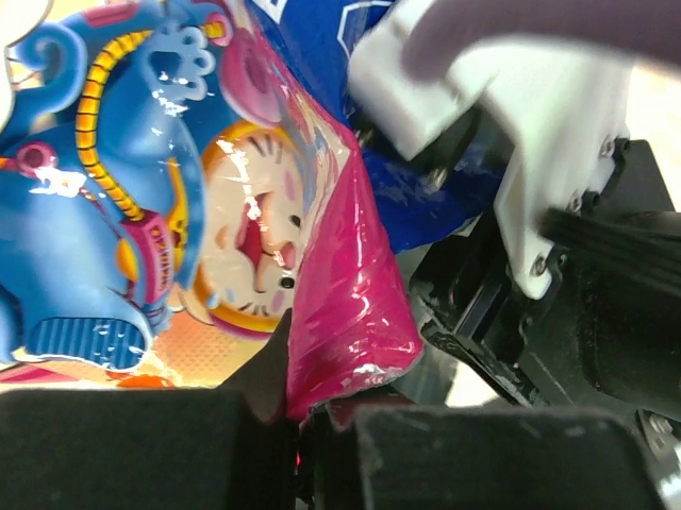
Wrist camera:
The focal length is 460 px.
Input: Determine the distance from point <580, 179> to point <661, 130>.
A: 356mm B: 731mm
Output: A
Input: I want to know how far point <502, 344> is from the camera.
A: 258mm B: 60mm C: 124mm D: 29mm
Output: C
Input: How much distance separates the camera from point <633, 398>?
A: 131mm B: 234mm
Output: A
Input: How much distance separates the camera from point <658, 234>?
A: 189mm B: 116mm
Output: B
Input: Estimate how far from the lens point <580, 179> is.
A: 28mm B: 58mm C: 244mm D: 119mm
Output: D
